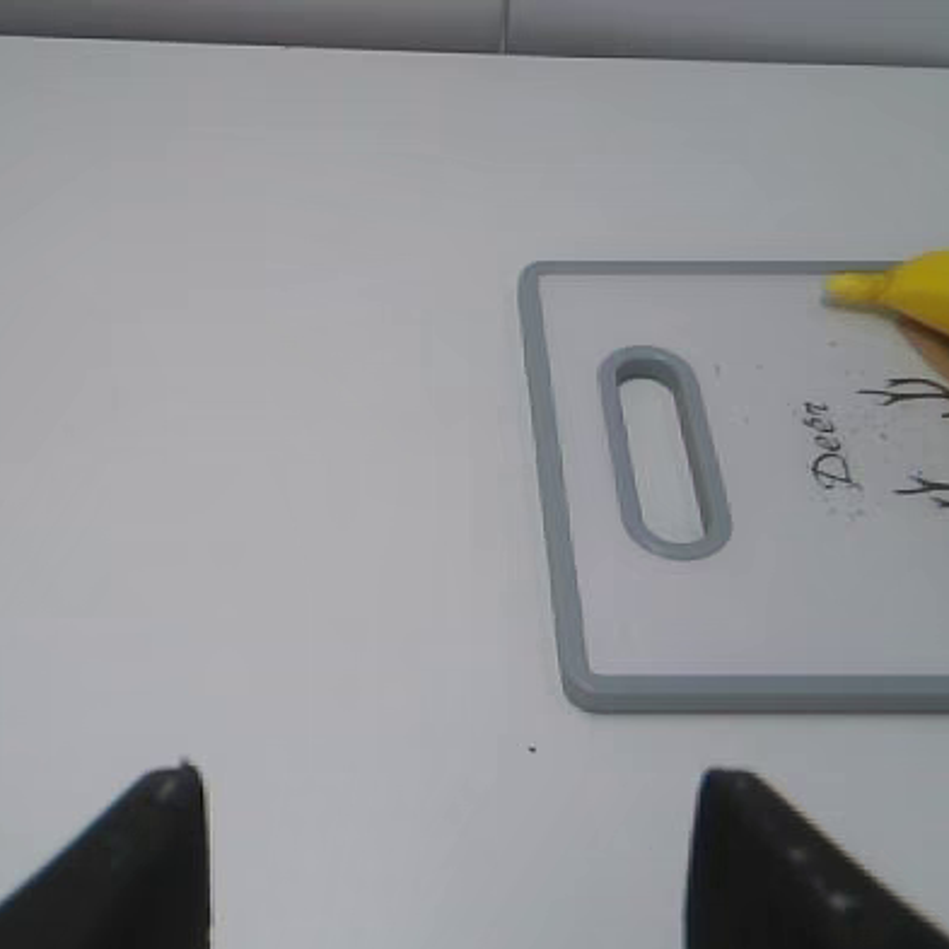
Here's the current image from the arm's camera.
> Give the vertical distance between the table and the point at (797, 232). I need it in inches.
Around 0.0 in.
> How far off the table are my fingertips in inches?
Around 8.7 in.
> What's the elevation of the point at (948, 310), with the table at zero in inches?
Around 0.9 in.
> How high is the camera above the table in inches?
Around 13.1 in.
